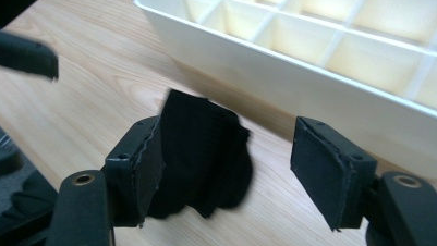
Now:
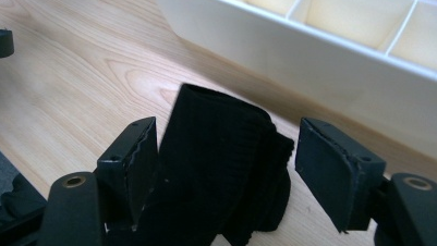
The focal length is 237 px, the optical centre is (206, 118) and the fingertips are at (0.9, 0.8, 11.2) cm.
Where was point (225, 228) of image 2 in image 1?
[194, 201]
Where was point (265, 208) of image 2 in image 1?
[230, 188]
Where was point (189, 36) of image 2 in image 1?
[182, 59]
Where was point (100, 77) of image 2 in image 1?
[108, 90]
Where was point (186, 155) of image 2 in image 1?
[170, 145]
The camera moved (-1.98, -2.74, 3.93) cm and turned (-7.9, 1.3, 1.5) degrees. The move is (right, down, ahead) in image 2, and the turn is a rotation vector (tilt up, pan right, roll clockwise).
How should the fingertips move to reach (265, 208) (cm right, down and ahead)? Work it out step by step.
Match in image 1: (230, 188)
Lens distortion: small
Corrected for the turn = (230, 188) rotated by (7.9, -1.3, -1.5) degrees = (225, 153)
Disparity in y = 153 - 208 = -55 px
Pixels from centre = 153 - 118 = 35 px
Depth = (focal length · move down - pixels from centre · move ahead) / disparity = (237 · (-2.74) - 35 · 3.93) / (-55) = (-649.38 - 137.55) / (-55) = -786.93 / (-55) = 14.3 cm
Right of the camera = (x - centre x) · depth / focal length = (265 - 206) · 14.3 / 237 = 3.6 cm
Down from the camera = (y - centre y) · depth / focal length = (208 - 118) · 14.3 / 237 = 5.4 cm
Offset = (right, down, depth) - fingertips = (3.6, 5.4, 14.3) - (0.9, 0.8, 11.2) = (2.7, 4.6, 3.1) cm
Between the fingers? no
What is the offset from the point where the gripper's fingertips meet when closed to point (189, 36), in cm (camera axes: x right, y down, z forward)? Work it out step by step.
Match in image 1: (182, 59)
Lens distortion: small
Corrected for the turn = (182, 59) rotated by (7.9, -1.3, -1.5) degrees = (173, 23)
Disparity in x = 173 - 189 = -16 px
Pixels from centre = 173 - 206 = -33 px
Depth = (focal length · move right - pixels from centre · move ahead) / disparity = (237 · (-1.98) - (-33) · 3.93) / (-16) = (-469.26 - (-129.69)) / (-16) = -339.57 / (-16) = 21.2 cm
Right of the camera = (x - centre x) · depth / focal length = (189 - 206) · 21.2 / 237 = -1.5 cm
Down from the camera = (y - centre y) · depth / focal length = (36 - 118) · 21.2 / 237 = -7.3 cm
Offset = (right, down, depth) - fingertips = (-1.5, -7.3, 21.2) - (0.9, 0.8, 11.2) = (-2.4, -8.1, 10.0) cm
Between the fingers? no
